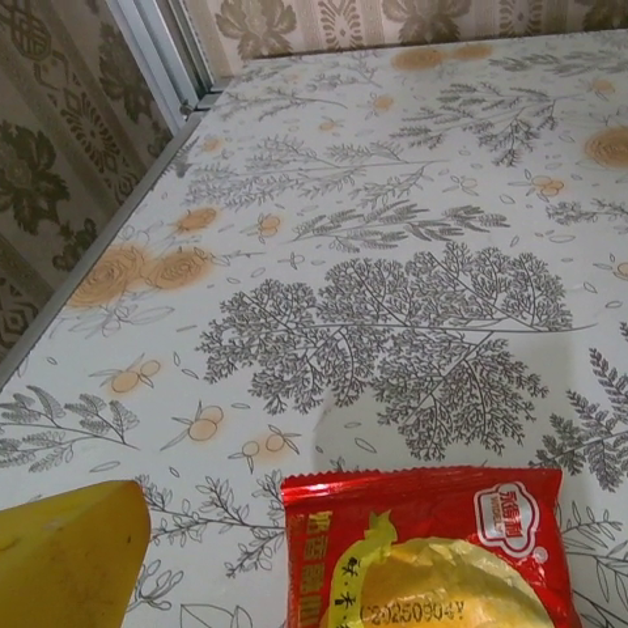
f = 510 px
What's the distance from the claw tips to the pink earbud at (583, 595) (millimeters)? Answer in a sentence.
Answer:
I don't see the pink earbud anywhere in the frame.
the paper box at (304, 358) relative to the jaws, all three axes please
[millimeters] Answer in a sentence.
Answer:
I can't see the paper box here.
